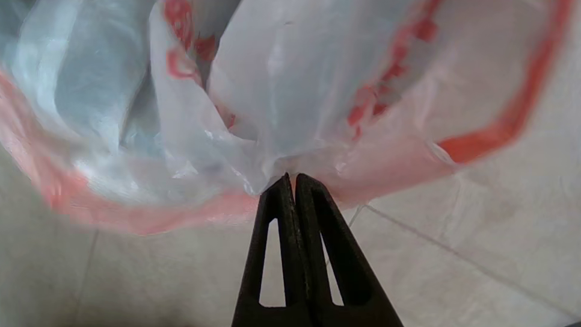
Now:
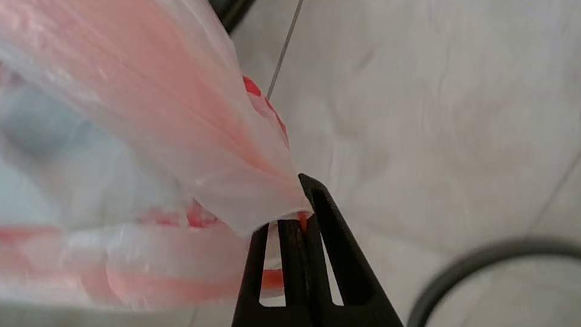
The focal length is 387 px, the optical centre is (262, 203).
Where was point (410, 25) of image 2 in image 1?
[566, 83]
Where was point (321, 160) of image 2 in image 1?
[446, 199]
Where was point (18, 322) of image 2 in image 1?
[140, 292]
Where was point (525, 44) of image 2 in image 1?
out of view
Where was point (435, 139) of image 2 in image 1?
[573, 197]
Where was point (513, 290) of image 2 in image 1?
out of view
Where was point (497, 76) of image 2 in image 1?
out of view
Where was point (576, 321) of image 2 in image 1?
out of view
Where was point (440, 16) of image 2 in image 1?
out of view
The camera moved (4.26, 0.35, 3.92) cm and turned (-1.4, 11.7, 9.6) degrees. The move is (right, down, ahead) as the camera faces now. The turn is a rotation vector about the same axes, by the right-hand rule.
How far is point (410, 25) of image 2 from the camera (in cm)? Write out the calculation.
In image 1: (566, 83)
Lens distortion: too large to triangulate
Estimated depth ≈ 32.6 cm
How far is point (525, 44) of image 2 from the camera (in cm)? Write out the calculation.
In image 1: out of view, so can't triangulate
Estimated depth ≈ 32.3 cm
